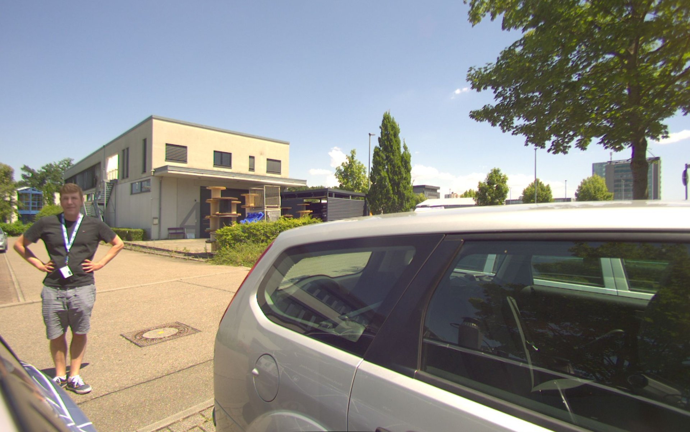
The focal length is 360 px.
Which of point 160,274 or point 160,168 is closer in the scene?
point 160,274

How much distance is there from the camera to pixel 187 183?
2862cm

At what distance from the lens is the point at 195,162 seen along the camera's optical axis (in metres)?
29.0

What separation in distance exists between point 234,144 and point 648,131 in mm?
28898

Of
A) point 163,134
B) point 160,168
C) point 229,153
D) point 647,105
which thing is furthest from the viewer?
point 229,153

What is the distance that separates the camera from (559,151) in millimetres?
10411

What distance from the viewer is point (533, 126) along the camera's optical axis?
32.9 ft

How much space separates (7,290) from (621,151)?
16.2 m

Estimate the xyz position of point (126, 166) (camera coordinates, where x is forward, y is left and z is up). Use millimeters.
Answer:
(32201, 19165, 4219)

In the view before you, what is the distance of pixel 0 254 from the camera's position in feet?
61.1

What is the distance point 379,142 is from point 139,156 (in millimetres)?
19320

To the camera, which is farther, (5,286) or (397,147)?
(397,147)

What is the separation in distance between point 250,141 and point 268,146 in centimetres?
198

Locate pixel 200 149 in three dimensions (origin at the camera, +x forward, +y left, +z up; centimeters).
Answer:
(2926, 1138, 518)

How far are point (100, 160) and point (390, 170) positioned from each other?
3329 cm

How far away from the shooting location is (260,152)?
33.2m

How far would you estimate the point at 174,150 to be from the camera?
28.0 metres

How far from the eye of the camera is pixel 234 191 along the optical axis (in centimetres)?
3177

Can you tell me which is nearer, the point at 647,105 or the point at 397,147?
the point at 647,105

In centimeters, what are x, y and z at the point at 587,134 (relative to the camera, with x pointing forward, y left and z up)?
(977, -674, 211)

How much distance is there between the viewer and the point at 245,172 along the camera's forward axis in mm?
32177

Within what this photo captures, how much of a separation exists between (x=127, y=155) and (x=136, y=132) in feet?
10.8

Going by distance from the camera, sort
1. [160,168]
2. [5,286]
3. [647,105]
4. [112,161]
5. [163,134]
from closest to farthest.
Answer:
[647,105], [5,286], [160,168], [163,134], [112,161]
